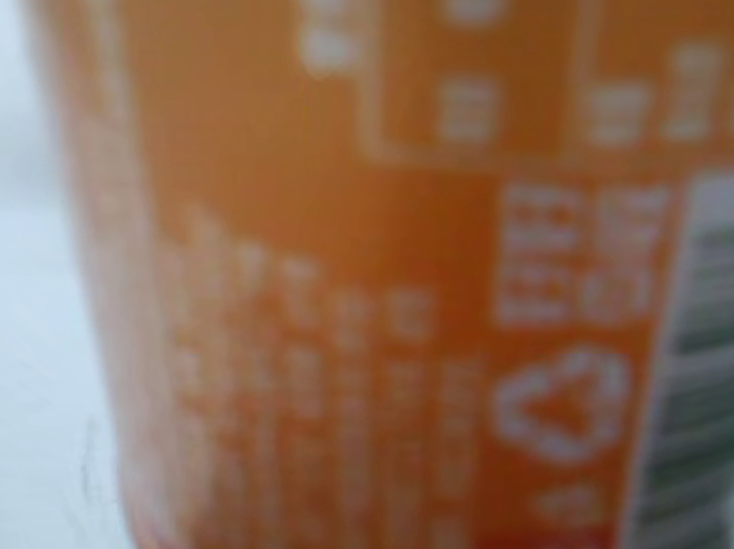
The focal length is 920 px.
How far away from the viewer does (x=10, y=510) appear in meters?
0.227

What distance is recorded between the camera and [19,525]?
0.732 feet

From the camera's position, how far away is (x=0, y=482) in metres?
0.235

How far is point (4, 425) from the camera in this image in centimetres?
25.1

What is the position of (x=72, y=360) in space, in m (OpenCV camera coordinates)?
(-0.085, 0.025, 0.274)

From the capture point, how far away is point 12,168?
37.3 centimetres

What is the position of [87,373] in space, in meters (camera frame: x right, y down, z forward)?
(-0.080, 0.028, 0.270)

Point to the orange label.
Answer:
[456, 249]

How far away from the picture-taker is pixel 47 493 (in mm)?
232

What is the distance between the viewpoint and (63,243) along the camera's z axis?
32.8 cm

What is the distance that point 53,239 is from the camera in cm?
32.9
